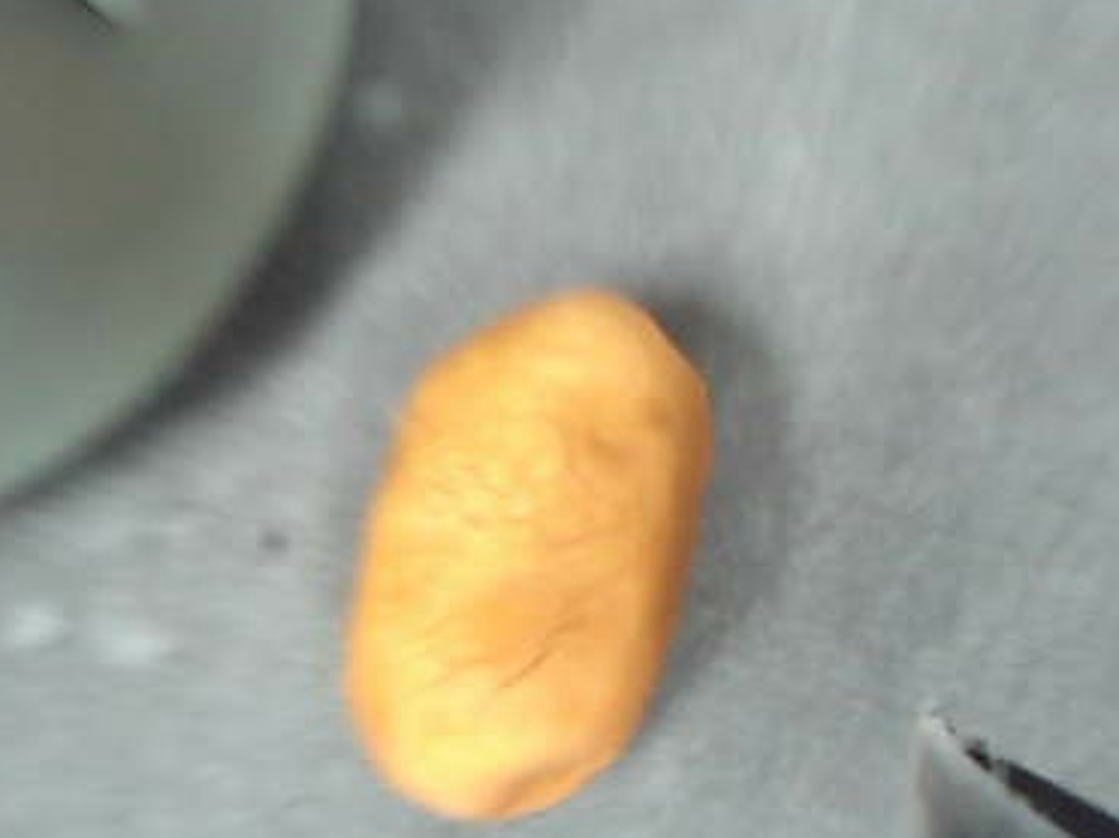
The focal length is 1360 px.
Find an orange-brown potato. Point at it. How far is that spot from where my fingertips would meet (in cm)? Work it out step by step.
Where the fingertips would meet: at (472, 751), depth: about 13.4 cm
Orange-brown potato: at (532, 516), depth: about 21.3 cm
Forward = object depth - fingertip depth = 21.3 - 13.4 = 7.9 cm
Right of the fingertips: about 0.9 cm
Down from the fingertips: about -2.2 cm
Straight-line distance = sqrt(forward^2 + right^2 + down^2) = sqrt(7.9^2 + 0.9^2 + (-2.2)^2) = 8.2 cm
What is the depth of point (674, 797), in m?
0.250
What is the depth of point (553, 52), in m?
0.292
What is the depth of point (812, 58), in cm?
27.8
